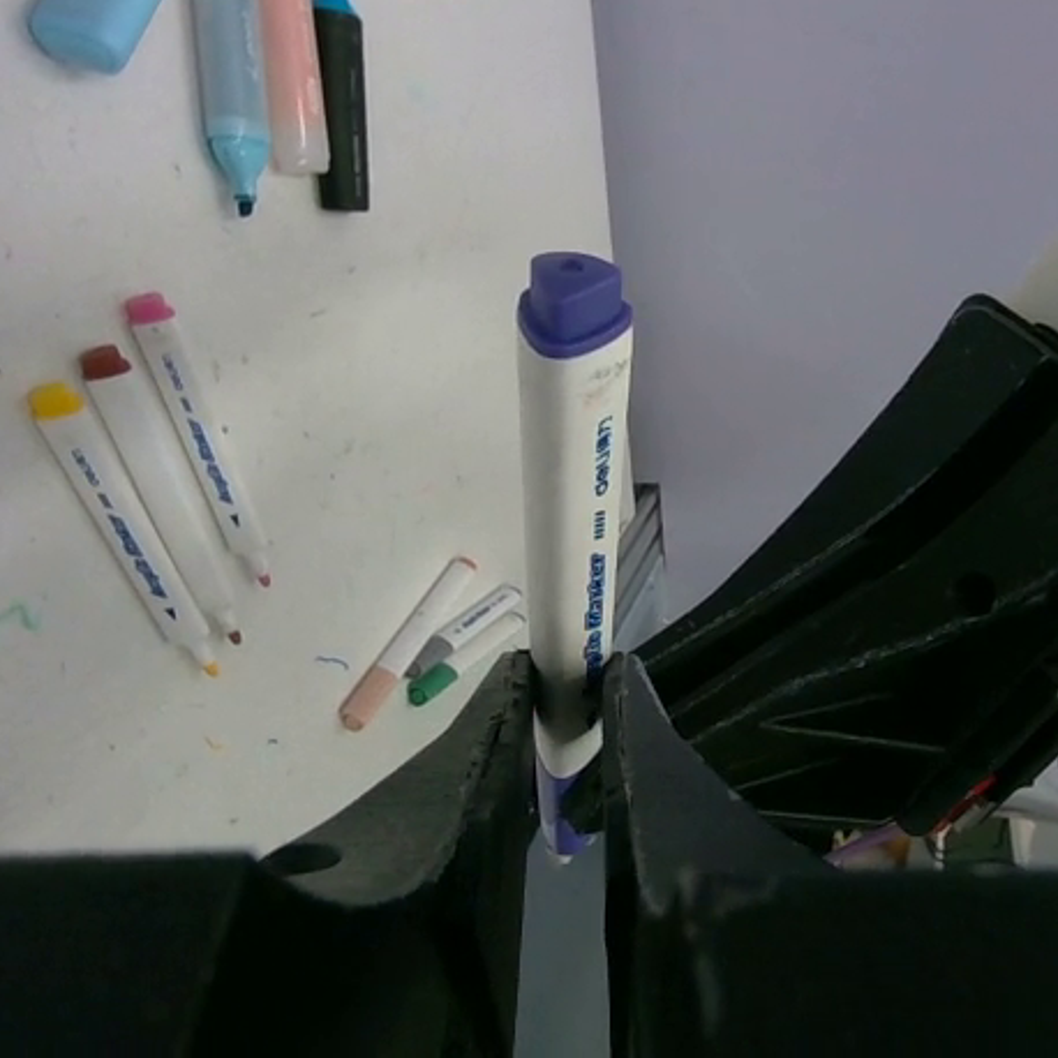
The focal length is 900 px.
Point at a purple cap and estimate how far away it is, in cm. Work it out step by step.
Position in the image: (576, 313)
Edge pixels: (518, 304), (629, 304)
Size in pixels = 629 - 518 = 111 px
Actual size ≈ 1.2 cm
Distance from the camera = focal length × actual size / size in pixels = 900 × 1.2 / 111 = 9.7 cm
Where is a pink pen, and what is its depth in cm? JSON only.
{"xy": [292, 70], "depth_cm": 32.0}
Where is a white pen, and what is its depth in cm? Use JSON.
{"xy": [153, 319], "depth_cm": 27.0}
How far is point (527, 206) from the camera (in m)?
0.56
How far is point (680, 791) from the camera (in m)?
0.09
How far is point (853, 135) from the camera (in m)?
0.69
